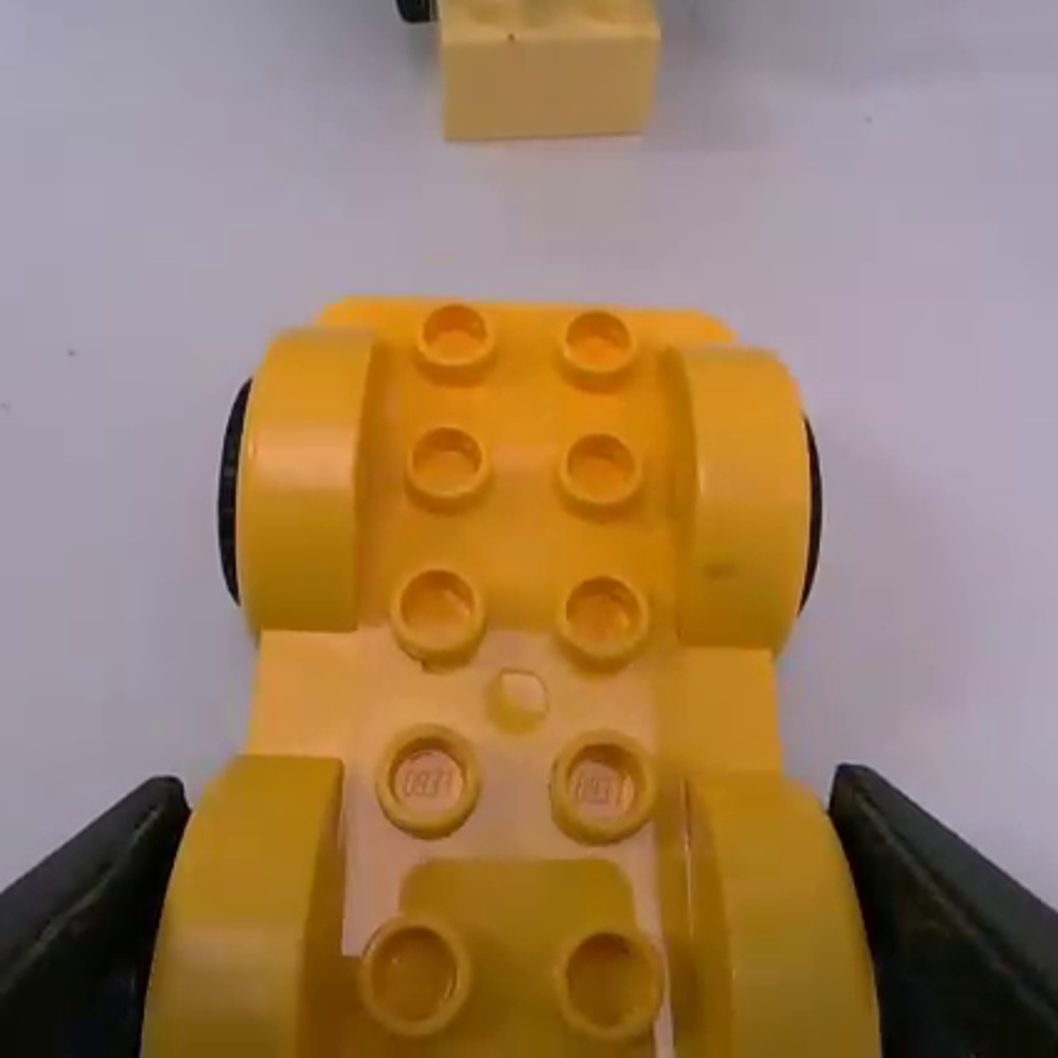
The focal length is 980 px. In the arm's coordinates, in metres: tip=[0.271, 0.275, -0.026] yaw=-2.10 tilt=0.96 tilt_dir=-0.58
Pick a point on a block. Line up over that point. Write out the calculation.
Block: at (547, 26)
Where the gripper would land: (511, 830)
Error right in the picture: about 0.006 m
Error up in the picture: about 0.109 m
Picture right, in the arm's axes = (cos(yaw), sin(yaw)) = (cos(-2.10), sin(-2.10)) = (-0.505, -0.863)
Picture up, in the arm's axes = (-sin(yaw), cos(yaw)) = (0.863, -0.505)
Move = error right * picture right + error up * picture up = 0.006 * (-0.505, -0.863) + 0.109 * (0.863, -0.505) = (0.091, -0.060) m
Target = tip + move = (0.271, 0.275) + (0.091, -0.060) = (0.362, 0.215) m
Distance to move = sqrt(0.091^2 + (-0.060)^2) = 0.109 m
Lined up before moving (within 0.02 m)? 0.109 >= 0.02, so no
